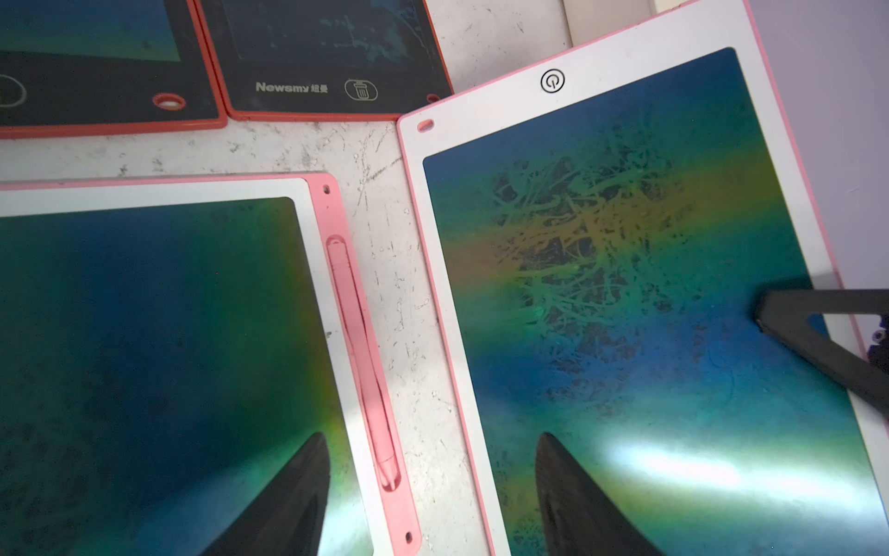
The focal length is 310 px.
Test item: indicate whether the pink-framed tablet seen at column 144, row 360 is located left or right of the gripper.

Left.

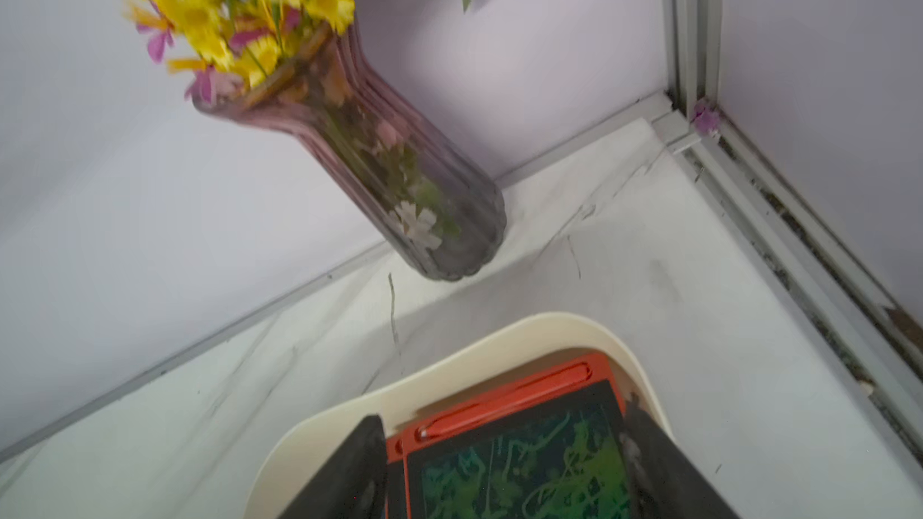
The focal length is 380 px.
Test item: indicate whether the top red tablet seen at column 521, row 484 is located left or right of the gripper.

Right.

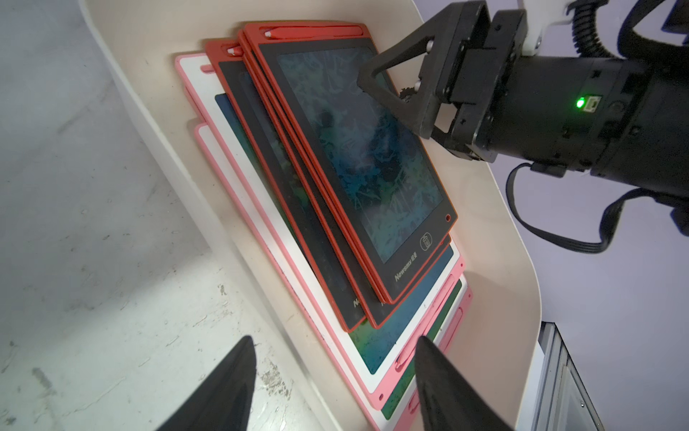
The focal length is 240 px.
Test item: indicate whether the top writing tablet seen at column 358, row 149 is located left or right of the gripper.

Right.

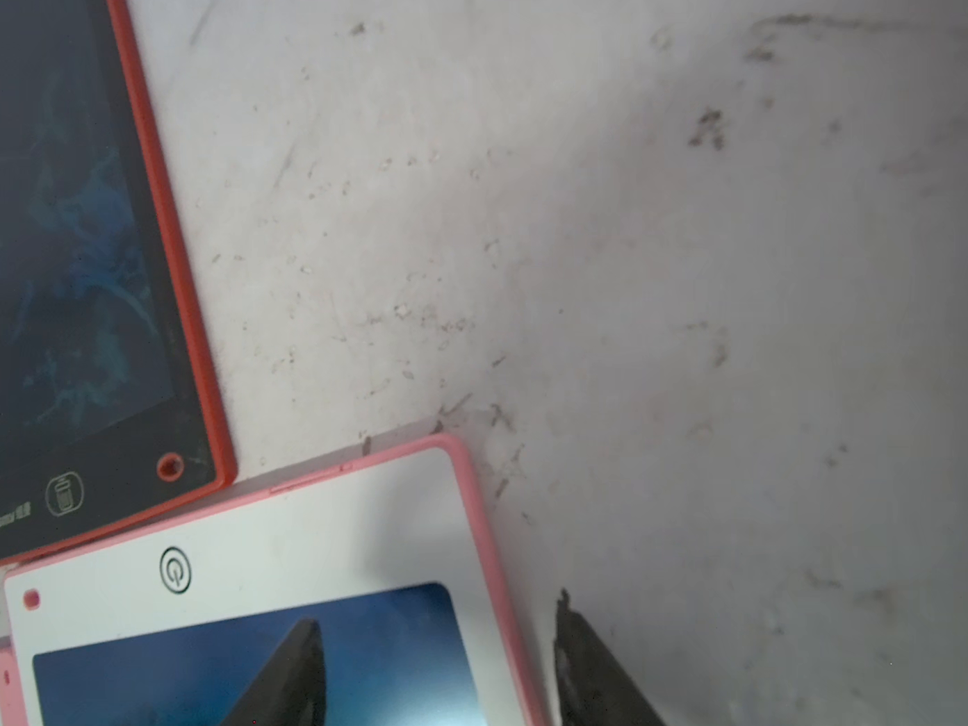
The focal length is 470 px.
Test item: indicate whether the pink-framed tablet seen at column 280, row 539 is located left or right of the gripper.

Left.

